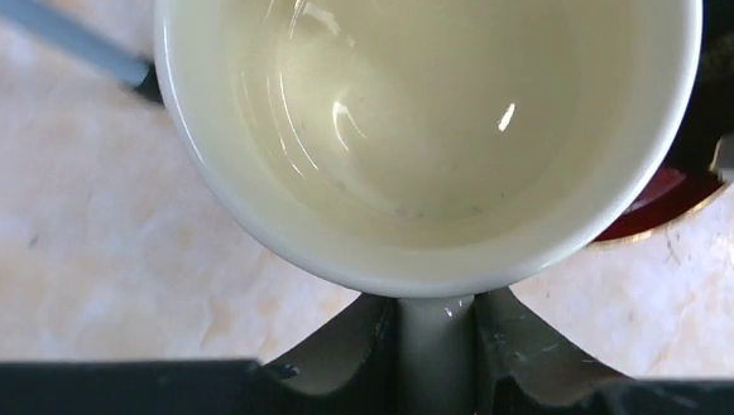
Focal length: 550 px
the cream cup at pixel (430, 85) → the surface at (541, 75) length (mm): 27
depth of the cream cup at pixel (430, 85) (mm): 135
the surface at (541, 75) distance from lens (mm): 126
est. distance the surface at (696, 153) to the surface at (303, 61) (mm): 218
